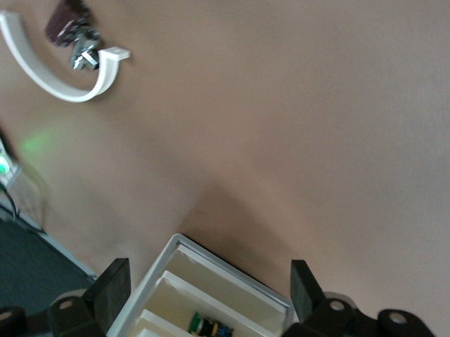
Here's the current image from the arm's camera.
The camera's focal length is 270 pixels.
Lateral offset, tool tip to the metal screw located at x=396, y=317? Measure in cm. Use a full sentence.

The off-center distance of the metal screw located at x=396, y=317 from the gripper centerline is 7.0 cm to the right.

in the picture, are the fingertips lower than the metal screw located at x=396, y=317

No.

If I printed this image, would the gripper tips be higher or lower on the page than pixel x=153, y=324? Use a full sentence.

In the image, the gripper tips appear higher than pixel x=153, y=324.

